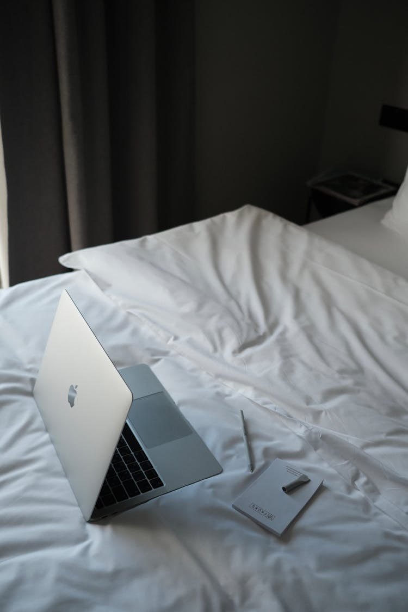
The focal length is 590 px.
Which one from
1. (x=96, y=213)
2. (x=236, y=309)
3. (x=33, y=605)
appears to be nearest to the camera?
(x=33, y=605)

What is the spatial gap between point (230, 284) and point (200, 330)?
26cm

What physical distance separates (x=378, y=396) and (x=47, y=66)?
1.57m

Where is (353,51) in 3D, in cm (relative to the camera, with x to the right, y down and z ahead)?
(70, -119, 273)

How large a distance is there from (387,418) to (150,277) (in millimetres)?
687

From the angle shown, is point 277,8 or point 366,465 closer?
point 366,465

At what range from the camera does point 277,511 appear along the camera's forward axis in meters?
0.94

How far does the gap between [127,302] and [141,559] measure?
728 mm

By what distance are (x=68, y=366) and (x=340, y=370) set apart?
566mm

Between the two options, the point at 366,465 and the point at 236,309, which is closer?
the point at 366,465

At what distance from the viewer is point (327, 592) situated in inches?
32.1

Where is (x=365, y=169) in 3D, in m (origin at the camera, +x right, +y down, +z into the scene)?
(0.78, -0.66, 2.82)

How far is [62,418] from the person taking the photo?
1.04m

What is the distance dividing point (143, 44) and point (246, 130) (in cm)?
81

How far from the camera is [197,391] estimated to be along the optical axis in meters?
1.20

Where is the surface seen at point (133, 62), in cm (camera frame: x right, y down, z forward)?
(-26, -90, 218)

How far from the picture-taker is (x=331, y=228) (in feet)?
6.73

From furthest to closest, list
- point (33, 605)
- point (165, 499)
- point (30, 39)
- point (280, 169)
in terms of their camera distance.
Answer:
point (280, 169) > point (30, 39) > point (165, 499) > point (33, 605)

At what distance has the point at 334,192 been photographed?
8.34 feet

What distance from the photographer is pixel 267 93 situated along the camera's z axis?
279cm

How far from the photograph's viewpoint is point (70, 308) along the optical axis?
1.11 meters

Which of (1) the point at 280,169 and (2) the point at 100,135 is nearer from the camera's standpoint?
(2) the point at 100,135

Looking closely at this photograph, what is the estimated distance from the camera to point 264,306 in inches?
57.6
